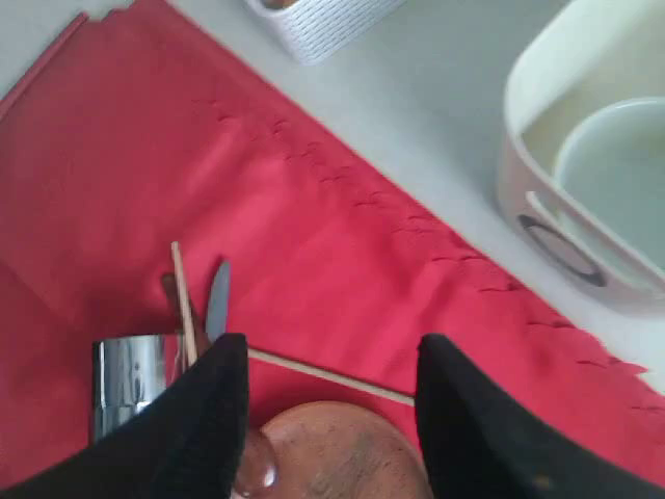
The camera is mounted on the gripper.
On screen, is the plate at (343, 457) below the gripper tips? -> Yes.
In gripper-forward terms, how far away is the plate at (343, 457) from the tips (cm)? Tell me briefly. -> 18 centimeters in the pointing direction.
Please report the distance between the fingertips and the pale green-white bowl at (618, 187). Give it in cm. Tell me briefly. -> Looks like 33 centimeters.
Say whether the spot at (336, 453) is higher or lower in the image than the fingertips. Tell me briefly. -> In the image, the spot at (336, 453) appears lower than the fingertips.
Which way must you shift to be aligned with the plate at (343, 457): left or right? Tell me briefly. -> From what I can see, right.
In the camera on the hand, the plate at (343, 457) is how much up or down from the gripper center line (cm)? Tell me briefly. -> Roughly 20 centimeters down.
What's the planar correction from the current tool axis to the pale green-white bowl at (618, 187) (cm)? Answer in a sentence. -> Go 21 centimeters right and 3 centimeters down.
